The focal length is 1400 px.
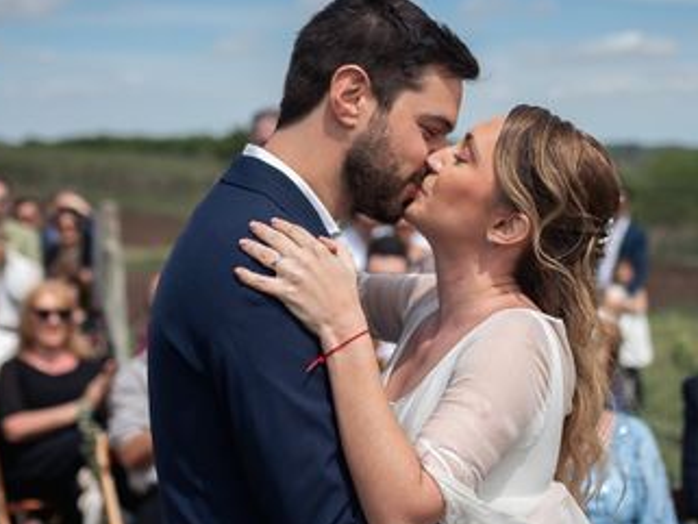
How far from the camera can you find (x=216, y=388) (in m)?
2.21

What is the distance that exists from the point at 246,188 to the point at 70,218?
963cm

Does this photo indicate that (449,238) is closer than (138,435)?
Yes

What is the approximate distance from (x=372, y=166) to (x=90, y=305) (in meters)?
9.19

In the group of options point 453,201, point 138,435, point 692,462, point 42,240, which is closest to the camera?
point 453,201

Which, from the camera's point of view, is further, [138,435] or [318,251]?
[138,435]

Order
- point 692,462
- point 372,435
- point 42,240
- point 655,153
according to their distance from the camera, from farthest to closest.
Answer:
point 655,153 → point 42,240 → point 692,462 → point 372,435

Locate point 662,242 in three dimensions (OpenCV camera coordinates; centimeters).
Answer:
(540, -34, 2388)

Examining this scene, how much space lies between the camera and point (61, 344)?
7.58 m

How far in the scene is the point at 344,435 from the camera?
6.94 feet

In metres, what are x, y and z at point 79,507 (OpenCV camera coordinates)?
(-1.42, 1.29, 7.44)

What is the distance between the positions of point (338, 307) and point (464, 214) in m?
0.43

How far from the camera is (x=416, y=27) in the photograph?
2383 mm

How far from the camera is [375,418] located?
210 centimetres

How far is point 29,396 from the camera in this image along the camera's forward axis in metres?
7.34

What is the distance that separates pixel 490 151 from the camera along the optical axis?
2.51 meters

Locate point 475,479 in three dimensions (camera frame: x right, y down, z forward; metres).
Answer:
(0.20, 0.35, 2.21)

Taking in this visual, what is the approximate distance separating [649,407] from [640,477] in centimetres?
882

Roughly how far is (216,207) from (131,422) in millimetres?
4174

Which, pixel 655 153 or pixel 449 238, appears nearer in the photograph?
pixel 449 238

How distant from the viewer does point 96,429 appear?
7149mm

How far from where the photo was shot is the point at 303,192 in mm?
2356

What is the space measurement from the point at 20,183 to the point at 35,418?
27930 millimetres
